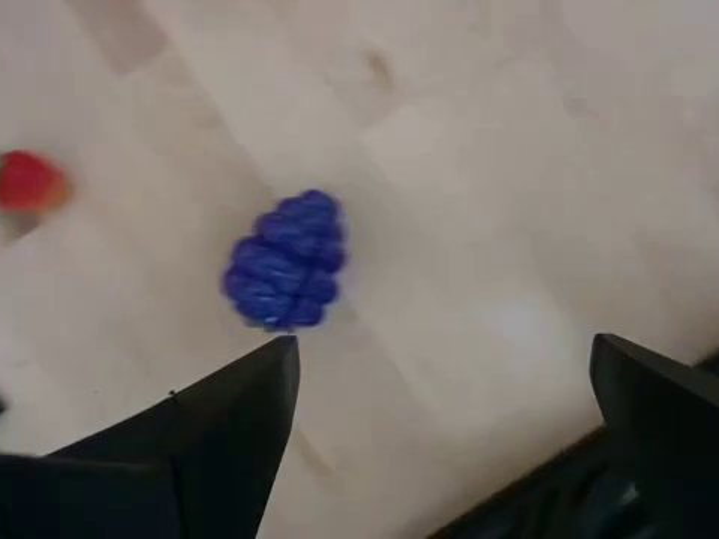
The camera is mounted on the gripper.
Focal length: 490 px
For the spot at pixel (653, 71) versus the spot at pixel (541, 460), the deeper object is the spot at pixel (541, 460).
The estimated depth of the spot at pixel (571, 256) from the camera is 24.5 cm.
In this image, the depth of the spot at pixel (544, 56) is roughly 22.6 cm.
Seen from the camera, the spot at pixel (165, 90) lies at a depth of 21.9 cm.
